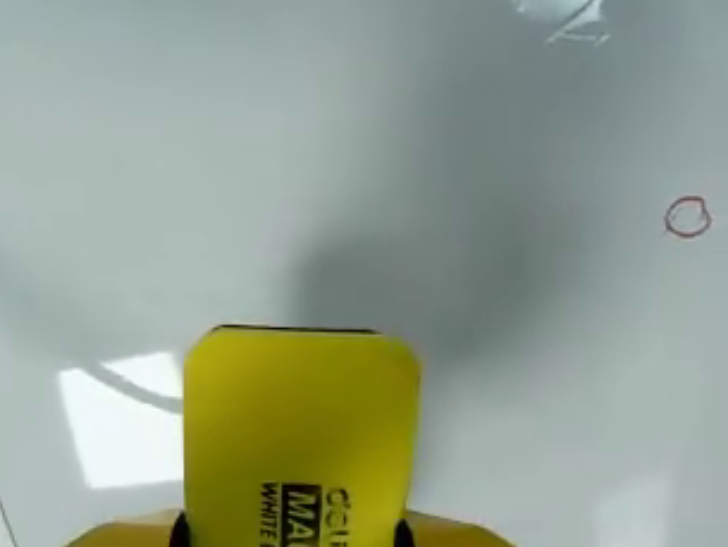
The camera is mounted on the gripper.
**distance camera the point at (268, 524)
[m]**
0.090 m

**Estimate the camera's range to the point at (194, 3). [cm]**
17.9 cm

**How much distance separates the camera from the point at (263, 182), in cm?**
18.3 cm

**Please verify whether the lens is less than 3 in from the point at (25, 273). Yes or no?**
no

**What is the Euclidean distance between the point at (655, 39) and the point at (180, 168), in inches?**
9.6 in

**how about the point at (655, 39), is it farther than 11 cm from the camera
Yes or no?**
yes

